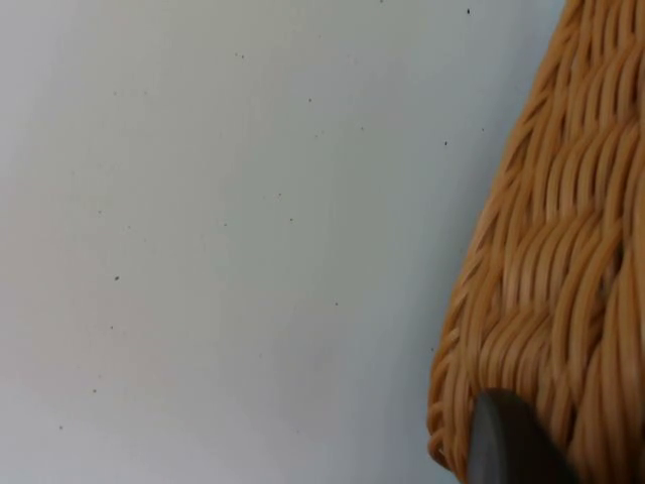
Which one is closer up, the point at (x=76, y=188) or the point at (x=306, y=101)? Return JSON.
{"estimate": "point at (x=76, y=188)"}
When you look at this photo, can you tell me which of the two, the point at (x=206, y=170) or the point at (x=356, y=196), is positioned farther away from the camera that took it? Return JSON.
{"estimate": "point at (x=356, y=196)"}
Tell me how far into the scene the point at (x=298, y=343) sits, measured from the camera. Report lengths in centimetres. Return JSON.
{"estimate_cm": 22.8}
